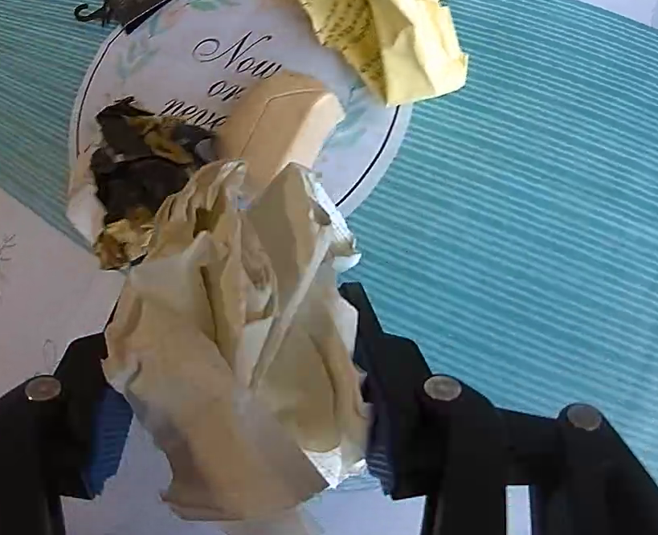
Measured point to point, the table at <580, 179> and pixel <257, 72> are 6.8 inches apart.
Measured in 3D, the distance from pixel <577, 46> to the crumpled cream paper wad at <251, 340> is 8.8 inches.
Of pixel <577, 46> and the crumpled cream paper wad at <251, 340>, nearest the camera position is the crumpled cream paper wad at <251, 340>.
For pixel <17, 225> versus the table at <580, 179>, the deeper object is pixel <17, 225>.
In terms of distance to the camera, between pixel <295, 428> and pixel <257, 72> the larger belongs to pixel <257, 72>.
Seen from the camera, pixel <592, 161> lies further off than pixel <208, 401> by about 4.6 inches.
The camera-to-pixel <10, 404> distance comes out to 2.8 inches.
